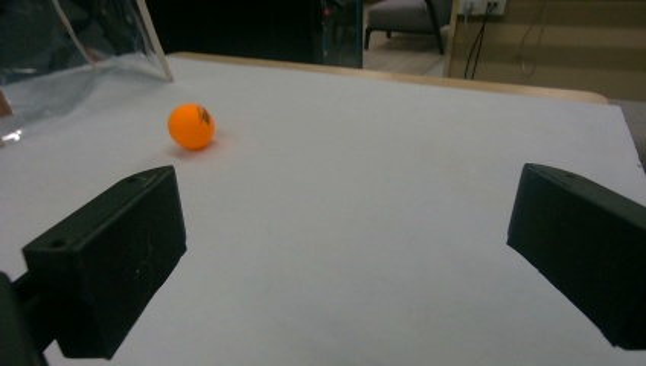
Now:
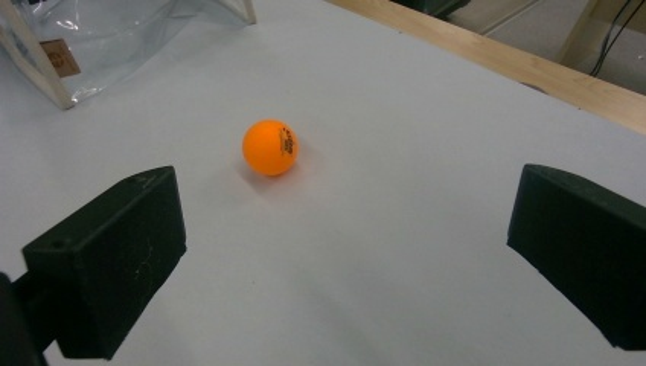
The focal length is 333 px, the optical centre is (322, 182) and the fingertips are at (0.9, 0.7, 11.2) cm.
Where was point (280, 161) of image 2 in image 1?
[200, 131]
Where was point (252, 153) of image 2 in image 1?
[175, 129]
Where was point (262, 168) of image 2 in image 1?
[186, 141]
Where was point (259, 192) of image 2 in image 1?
[186, 161]
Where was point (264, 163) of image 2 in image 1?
[187, 136]
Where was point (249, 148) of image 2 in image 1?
[172, 125]
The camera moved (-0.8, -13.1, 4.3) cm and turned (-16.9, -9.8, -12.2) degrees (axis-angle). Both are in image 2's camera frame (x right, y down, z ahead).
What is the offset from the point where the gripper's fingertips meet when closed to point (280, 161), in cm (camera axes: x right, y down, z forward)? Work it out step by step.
Match in image 1: (200, 131)
Lens distortion: small
Without the rotation = (200, 131) rotated by (16.9, 9.8, 12.2) degrees = (277, 7)
Disparity in y = 7 − 161 = -154 px
Pixels from centre = 7 − 182 = -175 px
Depth = (focal length × move down − pixels from centre × move ahead) ÷ disparity = (333 × (-13.1) − (-175) × 4.3) ÷ (-154) = (-4362.3 − (-752.5)) ÷ (-154) = -3609.8 ÷ (-154) = 23.4 cm
Right of the camera = (x − centre x) × depth ÷ focal length = (280 − 322) × 23.4 ÷ 333 = -3.0 cm
Down from the camera = (y − centre y) × depth ÷ focal length = (161 − 182) × 23.4 ÷ 333 = -1.5 cm
Offset = (right, down, depth) − fingertips = (-3.0, -1.5, 23.4) − (0.9, 0.7, 11.2) = (-3.9, -2.2, 12.2) cm
Between the fingers? no
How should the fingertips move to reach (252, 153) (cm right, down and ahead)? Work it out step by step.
Match in image 1: (175, 129)
Lens distortion: small
Without the rotation = (175, 129) rotated by (16.9, 9.8, 12.2) degrees = (253, 0)
Disparity in y = 0 − 153 = -153 px
Pixels from centre = 0 − 182 = -182 px
Depth = (focal length × move down − pixels from centre × move ahead) ÷ disparity = (333 × (-13.1) − (-182) × 4.3) ÷ (-153) = (-4362.3 − (-782.6)) ÷ (-153) = -3579.7 ÷ (-153) = 23.4 cm
Right of the camera = (x − centre x) × depth ÷ focal length = (252 − 322) × 23.4 ÷ 333 = -4.9 cm
Down from the camera = (y − centre y) × depth ÷ focal length = (153 − 182) × 23.4 ÷ 333 = -2.0 cm
Offset = (right, down, depth) − fingertips = (-4.9, -2.0, 23.4) − (0.9, 0.7, 11.2) = (-5.8, -2.7, 12.2) cm
Between the fingers? no
